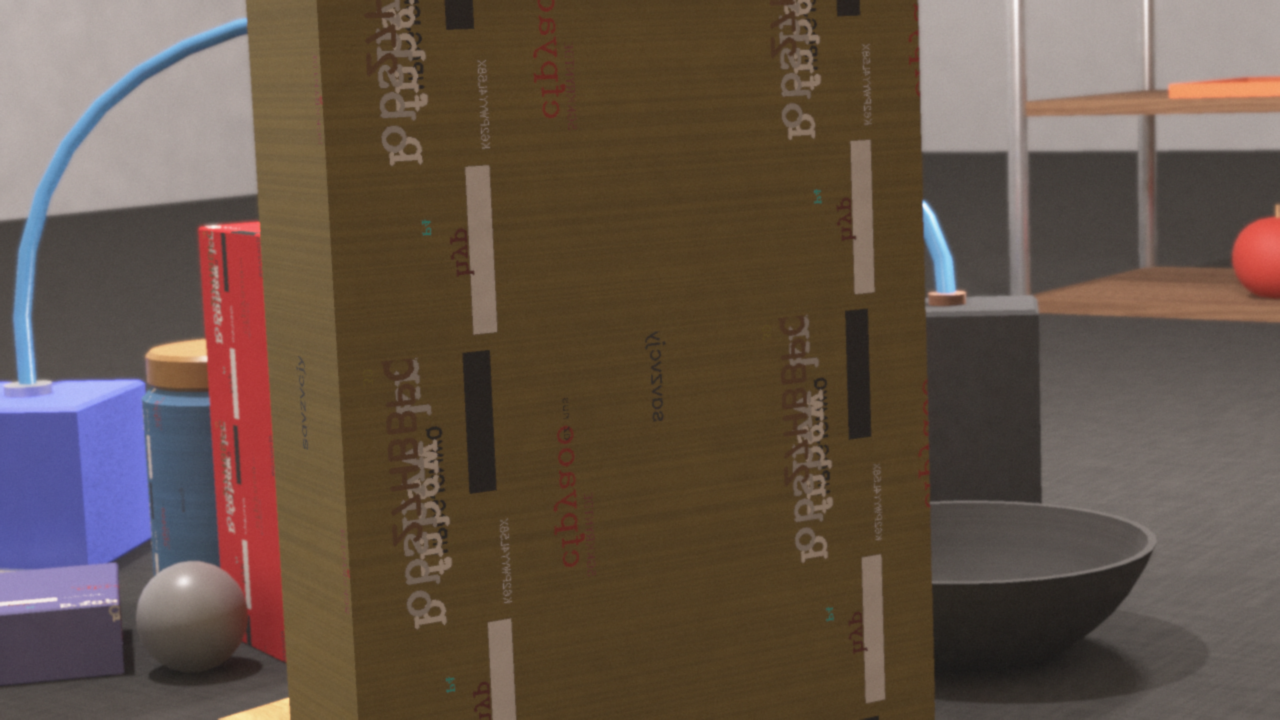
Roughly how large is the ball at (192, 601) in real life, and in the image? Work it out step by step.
Real size: about 4.2 cm
Endpoints: (192, 561), (192, 672)
Apparent size = 672 - 561 = 111 px
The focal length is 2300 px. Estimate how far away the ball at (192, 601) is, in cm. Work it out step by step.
Distance = focal length * real size / apparent size = 2300 * 4.2 / 111 = 87.0 cm
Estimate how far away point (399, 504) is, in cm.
61.5
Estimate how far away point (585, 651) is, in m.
0.647
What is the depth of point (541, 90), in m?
0.623
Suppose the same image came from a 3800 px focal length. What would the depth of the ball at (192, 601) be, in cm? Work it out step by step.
Distance = focal length * real size / apparent size = 3800 * 4.2 / 111 = 143.8 cm
